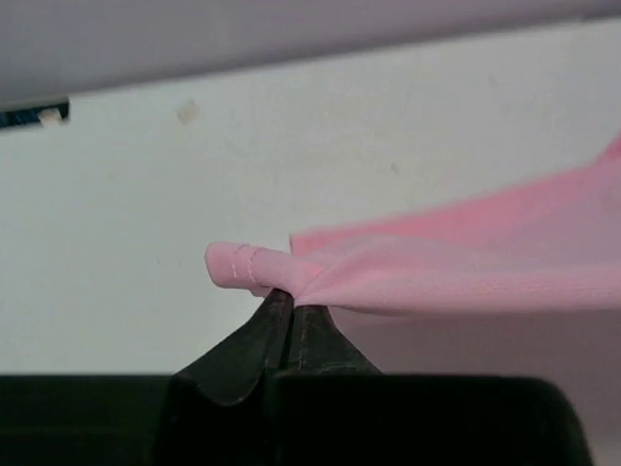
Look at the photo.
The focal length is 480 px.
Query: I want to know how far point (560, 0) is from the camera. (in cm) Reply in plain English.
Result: Measured from the camera, point (560, 0) is 59.5 cm away.
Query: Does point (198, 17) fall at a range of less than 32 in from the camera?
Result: yes
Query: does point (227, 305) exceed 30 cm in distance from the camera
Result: yes
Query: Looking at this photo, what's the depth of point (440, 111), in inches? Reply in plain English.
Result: The estimated depth of point (440, 111) from the camera is 22.8 in.
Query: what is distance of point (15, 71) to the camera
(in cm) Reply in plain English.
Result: Along the camera's viewing axis, point (15, 71) is 57.4 cm out.
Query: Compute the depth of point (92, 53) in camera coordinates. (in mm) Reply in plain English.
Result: The z-distance from the camera to point (92, 53) is 567 mm.
